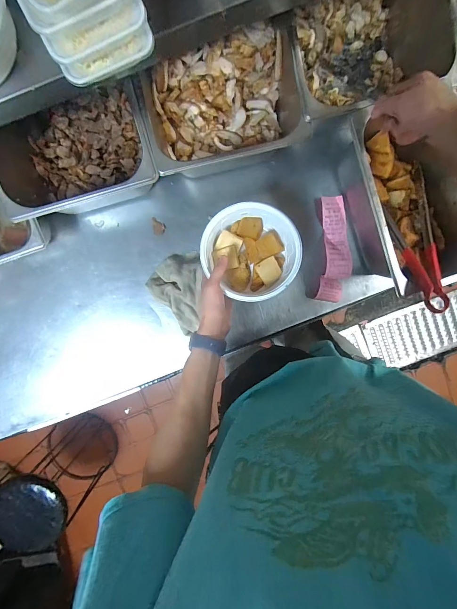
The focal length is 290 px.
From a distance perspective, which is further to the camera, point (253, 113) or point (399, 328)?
point (399, 328)

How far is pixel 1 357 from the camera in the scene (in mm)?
648

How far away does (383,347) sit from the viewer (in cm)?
151.2

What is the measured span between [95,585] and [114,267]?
1.709ft

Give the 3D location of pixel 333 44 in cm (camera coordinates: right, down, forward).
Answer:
(20.6, -51.0, 56.3)

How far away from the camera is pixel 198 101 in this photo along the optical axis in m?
0.548

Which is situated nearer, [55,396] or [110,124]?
[110,124]

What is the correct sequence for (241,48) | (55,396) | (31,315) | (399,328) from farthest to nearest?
(399,328) → (55,396) → (31,315) → (241,48)

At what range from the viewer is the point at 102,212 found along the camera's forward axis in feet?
2.043

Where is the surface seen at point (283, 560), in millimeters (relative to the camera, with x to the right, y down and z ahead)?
(37, 175, 196)

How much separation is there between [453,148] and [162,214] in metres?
0.497

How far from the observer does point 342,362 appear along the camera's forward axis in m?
0.416

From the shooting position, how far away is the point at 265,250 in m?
0.521

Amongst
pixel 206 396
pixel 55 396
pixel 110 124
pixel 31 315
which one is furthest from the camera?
pixel 55 396

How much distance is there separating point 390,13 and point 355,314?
3.733 feet

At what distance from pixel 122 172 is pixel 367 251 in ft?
1.792

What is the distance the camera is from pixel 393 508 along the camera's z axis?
0.191m

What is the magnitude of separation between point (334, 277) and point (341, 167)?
225mm

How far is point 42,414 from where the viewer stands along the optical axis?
27.16 inches

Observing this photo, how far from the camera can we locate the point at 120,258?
0.635m

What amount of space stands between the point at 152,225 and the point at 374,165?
1.523 ft

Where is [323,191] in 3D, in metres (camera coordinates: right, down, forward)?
(0.208, -0.246, 0.624)
